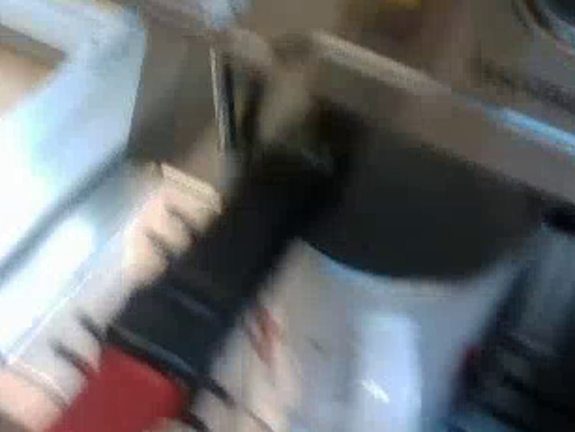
<question>What's the distance to the handle at [229, 242] from the camera position? Use centimeters. Use a full sentence.</question>
<answer>The handle at [229, 242] appears at a camera distance of 36.8cm.</answer>
<question>What's the as-the-crow-flies distance from the point at [214, 296] to the handle at [229, 242]? Use centimeters. Use a full sentence.</question>
<answer>The distance from the point at [214, 296] to the handle at [229, 242] is 2.5cm.</answer>
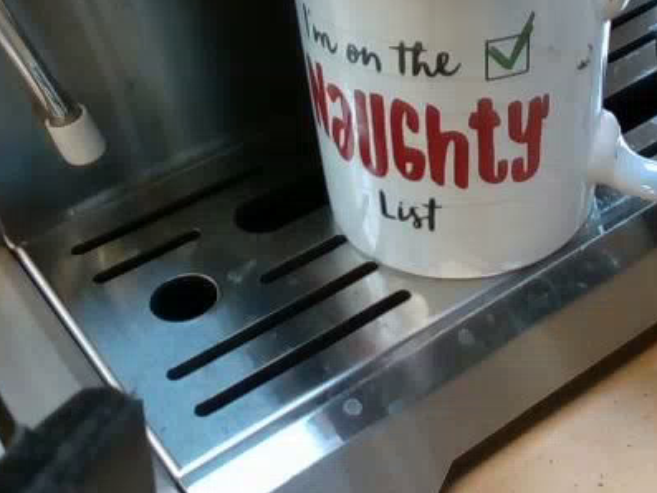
<question>What's the distance to the pale wooden tabletop at [641, 472] from the camera position? Use centimeters. Use a full sentence.</question>
<answer>The pale wooden tabletop at [641, 472] appears at a camera distance of 29.1cm.</answer>
<question>What's the as-the-crow-flies distance from the point at [326, 323] to the pale wooden tabletop at [641, 472]? Use centimeters. Use a full sentence.</question>
<answer>The distance from the point at [326, 323] to the pale wooden tabletop at [641, 472] is 10.4cm.</answer>
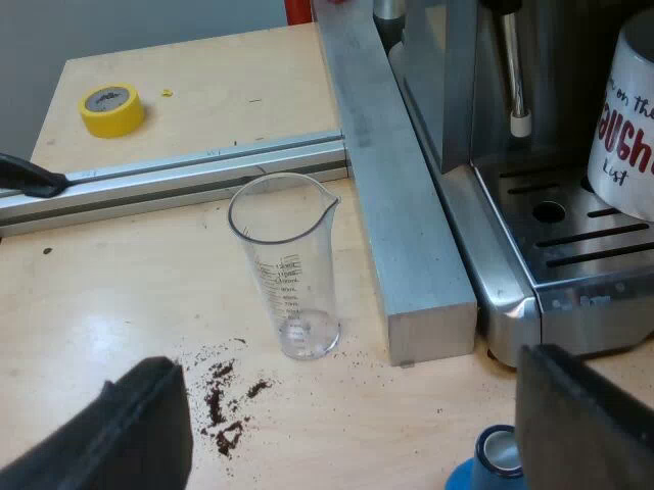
<question>What's the distance to the espresso machine at [479, 82] from the camera position? Use centimeters. Use a full sentence.</question>
<answer>The espresso machine at [479, 82] appears at a camera distance of 37.5cm.</answer>
<question>What's the as-the-crow-flies distance from the thick metal beam at [393, 194] to the yellow tape roll at [112, 109]? Use centimeters. Use a full sentence.</question>
<answer>The distance from the thick metal beam at [393, 194] to the yellow tape roll at [112, 109] is 31.3cm.</answer>
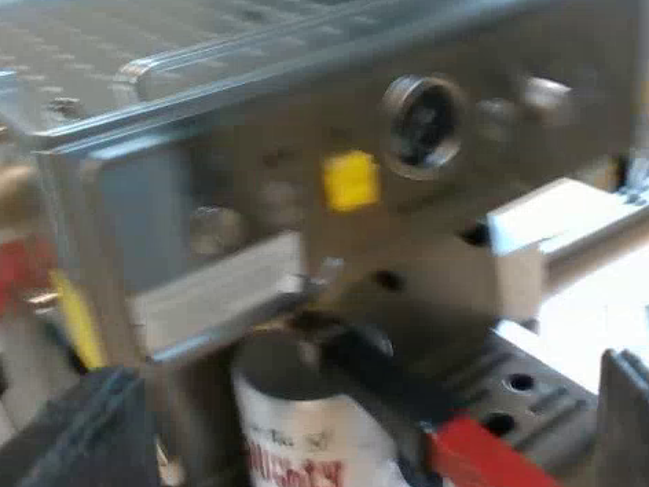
<question>What's the distance to the slotted drip tray at [530, 385] from the camera position? Use centimeters. Use a full sentence.</question>
<answer>The slotted drip tray at [530, 385] appears at a camera distance of 55.4cm.</answer>
<question>What's the as-the-crow-flies distance from the round gauge at [424, 124] to the yellow tag at [351, 178]? Use centimeters. Use a full sentence.</question>
<answer>The distance from the round gauge at [424, 124] to the yellow tag at [351, 178] is 4.2cm.</answer>
